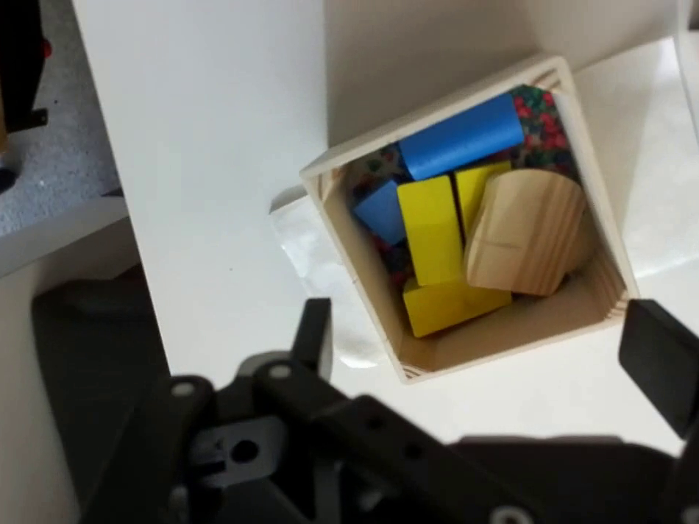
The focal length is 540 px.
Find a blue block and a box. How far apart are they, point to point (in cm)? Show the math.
Blue block: at (482, 131), depth ~ 26.9 cm
Box: at (534, 322), depth ~ 29.9 cm
Offset across the image ~ 10.4 cm
Depth offset = 29.9 - 26.9 = 3.0 cm
Total distance = sqrt(offset across the image**2 + depth offset**2) = sqrt(10.4**2 + 3.0**2) = 10.8 cm
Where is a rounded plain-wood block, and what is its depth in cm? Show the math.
Position in the image: (521, 251)
Opposite edges: (519, 292), (537, 170)
Size in the image = sqrt((537 - 519)**2 + (292 - 170)**2) = 123 px
Physical size ~ 6.9 cm
Distance = focal length * physical size / size in the image = 540 * 6.9 / 123 = 30.3 cm
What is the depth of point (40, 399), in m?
0.778
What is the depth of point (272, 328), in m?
0.374
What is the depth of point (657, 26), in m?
0.270
